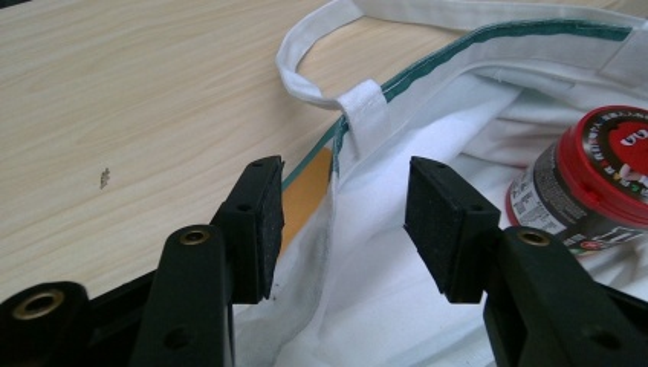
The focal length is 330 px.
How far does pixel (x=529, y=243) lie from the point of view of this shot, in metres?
Around 0.071 metres.
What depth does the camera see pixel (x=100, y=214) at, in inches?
Close to 8.5 inches.
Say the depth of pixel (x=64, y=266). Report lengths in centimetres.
Roughly 20.0 centimetres from the viewpoint.
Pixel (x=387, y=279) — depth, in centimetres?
Close to 20.2 centimetres.
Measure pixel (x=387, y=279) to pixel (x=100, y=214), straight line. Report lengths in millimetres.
Roughly 190 millimetres in a straight line.
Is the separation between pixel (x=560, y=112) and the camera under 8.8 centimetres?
no
